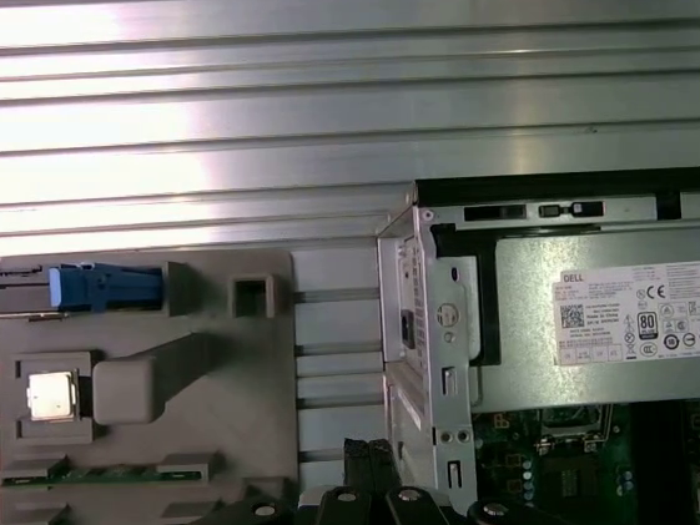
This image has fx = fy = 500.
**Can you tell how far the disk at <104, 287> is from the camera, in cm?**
About 24.2 cm.

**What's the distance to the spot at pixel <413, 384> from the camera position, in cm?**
About 28.2 cm.

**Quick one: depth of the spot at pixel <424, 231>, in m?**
About 0.207 m.

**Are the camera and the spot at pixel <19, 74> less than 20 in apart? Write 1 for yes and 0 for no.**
1

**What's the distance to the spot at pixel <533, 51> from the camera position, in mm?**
About 388 mm.

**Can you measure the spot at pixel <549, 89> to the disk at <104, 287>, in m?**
About 0.347 m.

